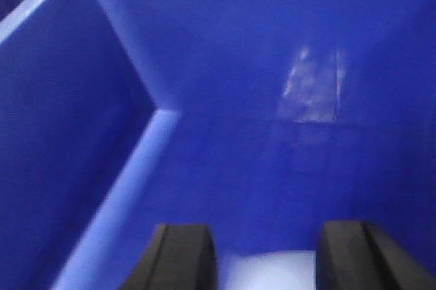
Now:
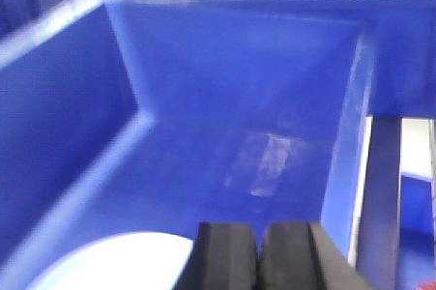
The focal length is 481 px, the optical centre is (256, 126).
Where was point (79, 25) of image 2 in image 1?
[48, 11]
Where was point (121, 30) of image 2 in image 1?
[111, 2]
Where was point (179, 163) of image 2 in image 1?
[214, 180]
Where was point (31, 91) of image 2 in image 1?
out of view
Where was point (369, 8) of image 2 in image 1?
out of view
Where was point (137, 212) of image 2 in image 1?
hidden
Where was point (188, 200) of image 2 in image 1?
[231, 241]
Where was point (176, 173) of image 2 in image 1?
[211, 196]
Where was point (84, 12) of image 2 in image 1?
out of view
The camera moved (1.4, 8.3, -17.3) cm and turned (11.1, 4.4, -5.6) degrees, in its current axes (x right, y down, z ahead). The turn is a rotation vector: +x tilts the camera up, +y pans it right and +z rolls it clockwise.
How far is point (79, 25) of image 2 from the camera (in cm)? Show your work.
Same point in image 1: (48, 11)
Lens distortion: small
With the camera's turn undone = (48, 11) rotated by (-11.1, -4.4, 5.6) degrees = (18, 82)
Shift in x = 18 - 79 = -61 px
Pixels from centre = 18 - 256 = -238 px
Depth = (focal length * move right - pixels from centre * move ahead) / shift = (481 * 1.4 - (-238) * (-17.3)) / (-61) = (673.4 - 4117.4) / (-61) = -3444 / (-61) = 56.5 cm
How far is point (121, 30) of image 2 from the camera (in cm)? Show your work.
Same point in image 1: (111, 2)
Lens distortion: small
With the camera's turn undone = (111, 2) rotated by (-11.1, -4.4, 5.6) degrees = (84, 81)
Shift in y = 81 - 30 = 51 px
Pixels from centre = 81 - 126 = -45 px
Depth = (focal length * move down - pixels from centre * move ahead) / shift = (481 * 8.3 - (-45) * (-17.3)) / 51 = (3992.3 - 778.5) / 51 = 3213.8 / 51 = 63.0 cm
